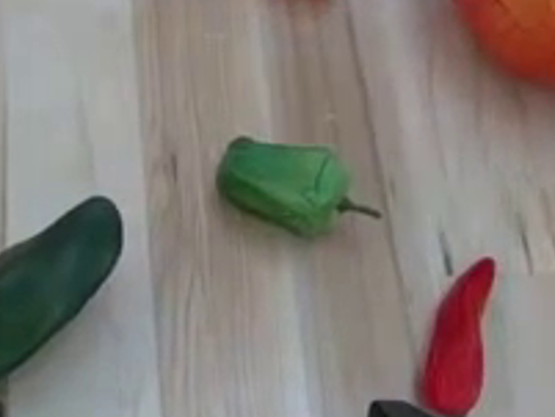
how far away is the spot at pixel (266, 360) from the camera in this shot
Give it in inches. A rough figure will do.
Roughly 11 in.

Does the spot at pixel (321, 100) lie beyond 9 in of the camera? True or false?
True.

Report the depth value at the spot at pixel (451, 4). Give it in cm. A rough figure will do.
Roughly 34 cm.

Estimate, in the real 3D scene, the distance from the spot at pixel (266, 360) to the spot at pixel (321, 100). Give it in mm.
Roughly 94 mm.

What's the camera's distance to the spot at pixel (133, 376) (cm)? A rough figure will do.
Roughly 26 cm.

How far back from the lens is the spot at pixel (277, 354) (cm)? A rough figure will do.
Roughly 27 cm.

